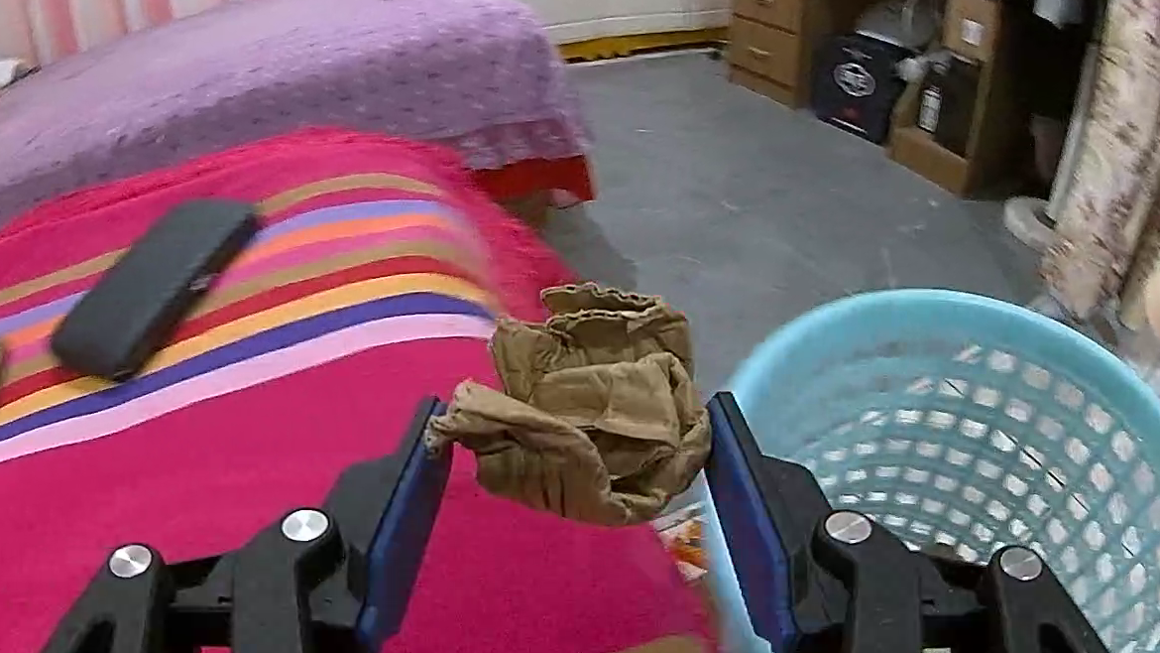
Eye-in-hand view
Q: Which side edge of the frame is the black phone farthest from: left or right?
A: Right
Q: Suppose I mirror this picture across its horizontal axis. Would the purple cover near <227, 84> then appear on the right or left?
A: Left
